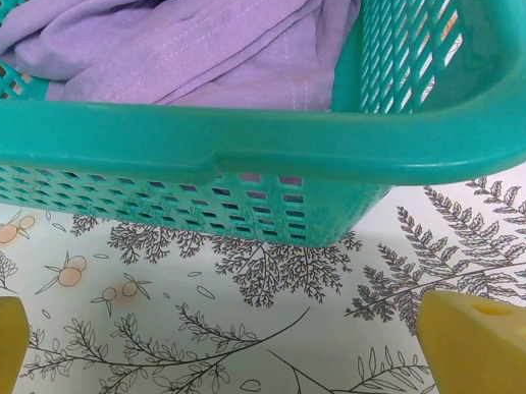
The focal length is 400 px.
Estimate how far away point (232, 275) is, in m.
0.166
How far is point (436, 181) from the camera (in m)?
0.068
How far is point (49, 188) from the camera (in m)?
0.159
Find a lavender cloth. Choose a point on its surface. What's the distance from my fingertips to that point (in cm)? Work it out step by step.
Where the fingertips would meet: pixel (223, 311), depth ≈ 9.4 cm
Lavender cloth: pixel (197, 13), depth ≈ 19.8 cm
Ahead = object depth - fingertip depth = 19.8 - 9.4 = 10.4 cm
Right of the fingertips ≈ -1.1 cm
Down from the fingertips ≈ -11.1 cm
Distance = √(ahead² + right² + down²) = √(10.4² + (-1.1)² + (-11.1)²) = 15.3 cm
